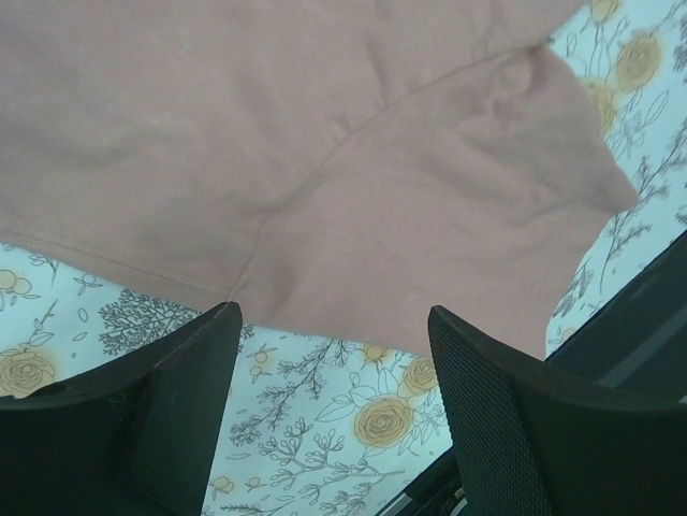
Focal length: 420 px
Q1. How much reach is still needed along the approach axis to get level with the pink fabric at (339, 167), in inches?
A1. approx. 3.6 inches

